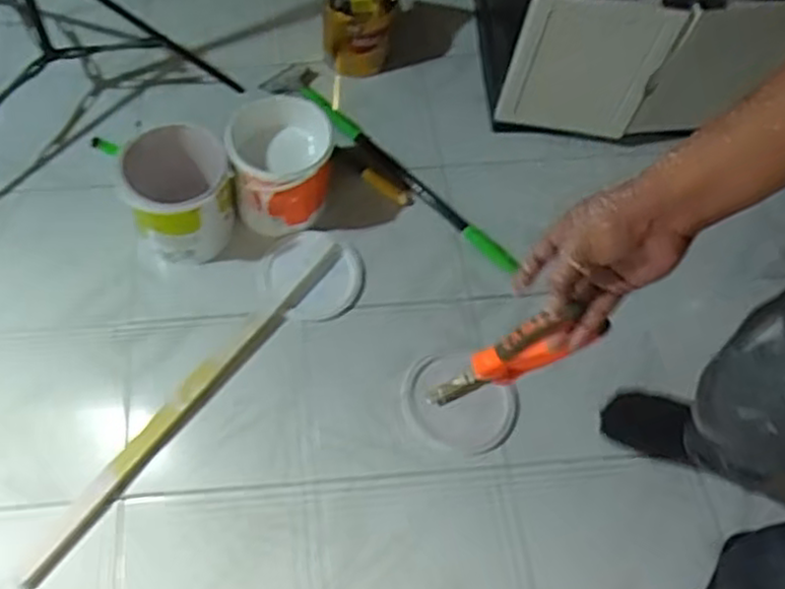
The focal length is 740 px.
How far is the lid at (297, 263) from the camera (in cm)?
132.2
